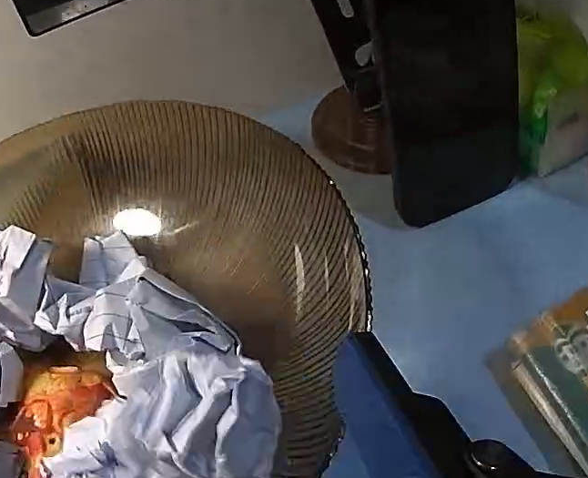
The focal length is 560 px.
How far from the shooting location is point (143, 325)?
22.4 centimetres

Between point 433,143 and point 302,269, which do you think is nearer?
point 302,269

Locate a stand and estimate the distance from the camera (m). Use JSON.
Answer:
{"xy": [349, 129], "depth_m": 0.353}

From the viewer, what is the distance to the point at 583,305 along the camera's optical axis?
231 mm

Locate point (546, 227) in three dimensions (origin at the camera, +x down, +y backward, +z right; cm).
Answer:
(-0.4, -29.3, 14.3)

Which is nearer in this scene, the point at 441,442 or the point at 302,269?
the point at 441,442

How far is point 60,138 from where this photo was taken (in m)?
0.289

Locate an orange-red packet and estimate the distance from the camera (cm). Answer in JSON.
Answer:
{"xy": [47, 413], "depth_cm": 22.9}

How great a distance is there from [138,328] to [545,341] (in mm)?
174

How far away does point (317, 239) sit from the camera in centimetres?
22.9

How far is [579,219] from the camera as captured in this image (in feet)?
0.954

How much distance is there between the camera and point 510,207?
0.306 metres

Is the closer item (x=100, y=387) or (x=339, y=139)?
(x=100, y=387)

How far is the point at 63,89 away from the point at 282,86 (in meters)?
0.147

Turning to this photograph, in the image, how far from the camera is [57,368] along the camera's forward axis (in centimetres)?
25.6

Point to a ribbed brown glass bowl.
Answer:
(230, 177)

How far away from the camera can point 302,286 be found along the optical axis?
0.235 meters

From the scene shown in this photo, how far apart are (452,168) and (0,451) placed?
0.257 m

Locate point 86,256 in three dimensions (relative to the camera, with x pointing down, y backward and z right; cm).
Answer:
(1.0, -28.7, -11.1)

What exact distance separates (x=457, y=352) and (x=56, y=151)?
0.777 feet
